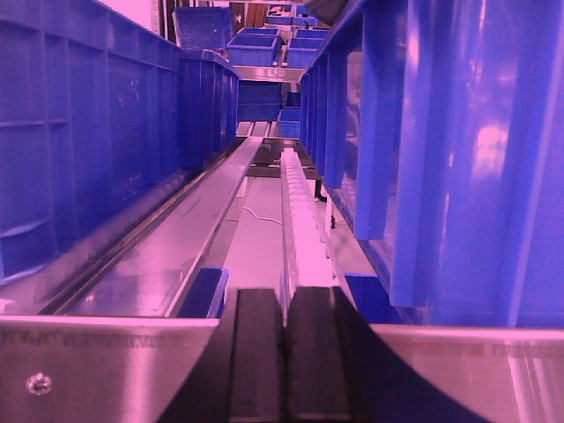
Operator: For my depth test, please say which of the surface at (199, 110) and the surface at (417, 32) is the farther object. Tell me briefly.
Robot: The surface at (199, 110) is farther.
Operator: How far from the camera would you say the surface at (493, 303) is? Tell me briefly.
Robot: Its depth is about 19.5 centimeters.
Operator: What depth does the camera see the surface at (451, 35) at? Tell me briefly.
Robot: It's 17.7 centimeters away.
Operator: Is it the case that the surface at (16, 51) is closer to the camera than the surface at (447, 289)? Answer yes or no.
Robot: No.
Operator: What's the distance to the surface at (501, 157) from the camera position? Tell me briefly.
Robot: The surface at (501, 157) sits about 17.8 centimeters away.
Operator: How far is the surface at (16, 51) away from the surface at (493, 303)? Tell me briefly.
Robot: About 26.2 centimeters, straight-line.
